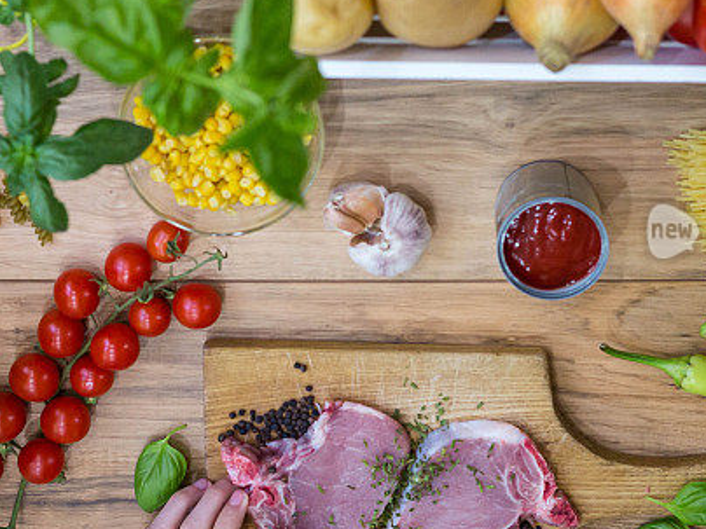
Q1. Check whether the width of the glass bowl of corn located at 207,175 is under 5.1 cm. Answer yes or no.
A1. no

Q2. Tell me how far into the scene the glass bowl of corn located at 207,175 sits, measured from the camera.
A2. roughly 75.2 cm

